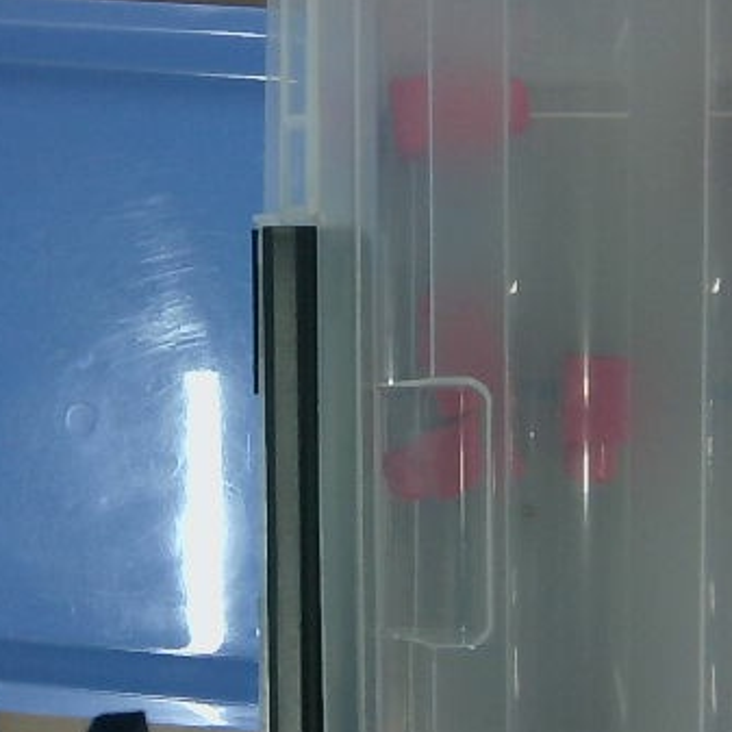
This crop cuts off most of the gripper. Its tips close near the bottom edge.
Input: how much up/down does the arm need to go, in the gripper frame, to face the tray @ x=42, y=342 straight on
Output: up: 33 mm
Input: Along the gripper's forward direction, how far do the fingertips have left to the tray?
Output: 335 mm
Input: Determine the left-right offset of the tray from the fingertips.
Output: left: 176 mm
